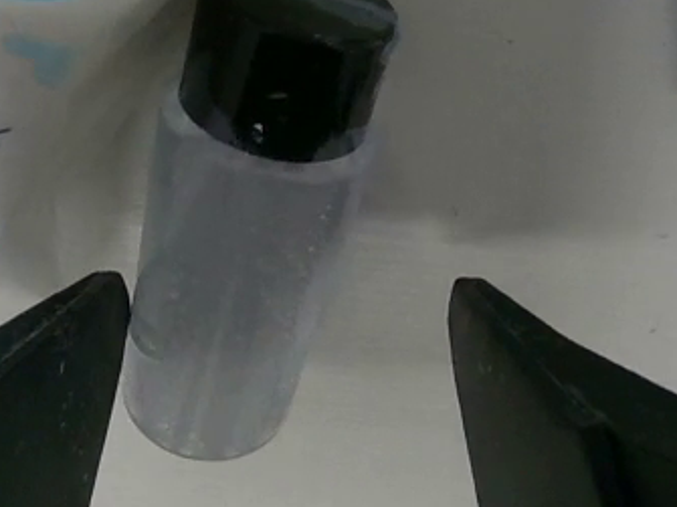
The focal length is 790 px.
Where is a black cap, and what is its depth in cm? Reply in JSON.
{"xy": [292, 37], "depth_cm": 10.2}
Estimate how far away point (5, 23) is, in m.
0.09
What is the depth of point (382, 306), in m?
0.17
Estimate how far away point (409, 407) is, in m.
0.19
